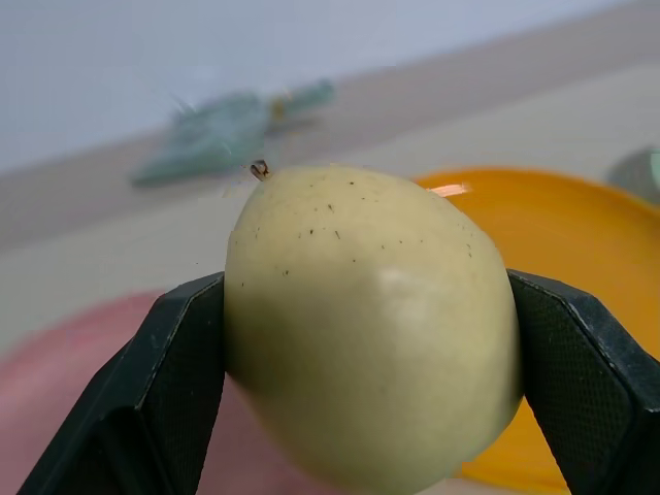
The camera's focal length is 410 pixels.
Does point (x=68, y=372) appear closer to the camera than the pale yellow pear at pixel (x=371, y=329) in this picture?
No
